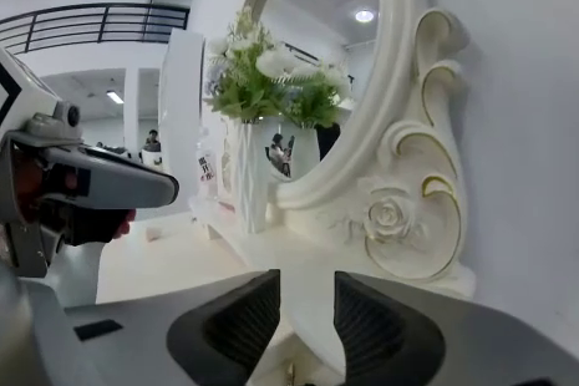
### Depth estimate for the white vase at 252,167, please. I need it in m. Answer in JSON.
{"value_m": 0.328}

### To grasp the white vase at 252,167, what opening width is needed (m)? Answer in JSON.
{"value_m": 0.064}

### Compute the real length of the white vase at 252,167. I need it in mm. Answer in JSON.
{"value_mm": 206}

